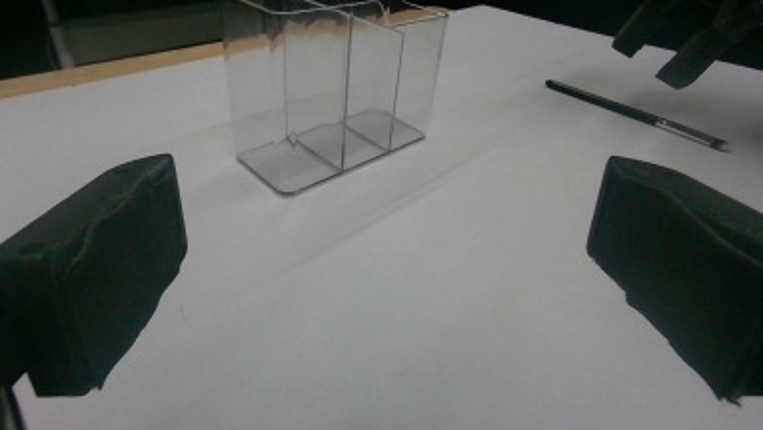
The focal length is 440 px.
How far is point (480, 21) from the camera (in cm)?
62.8
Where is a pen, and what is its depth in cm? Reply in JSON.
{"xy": [636, 115], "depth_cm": 37.2}
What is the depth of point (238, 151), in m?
0.272
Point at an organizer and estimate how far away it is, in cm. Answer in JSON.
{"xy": [332, 45], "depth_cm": 21.7}
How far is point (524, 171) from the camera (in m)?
0.289
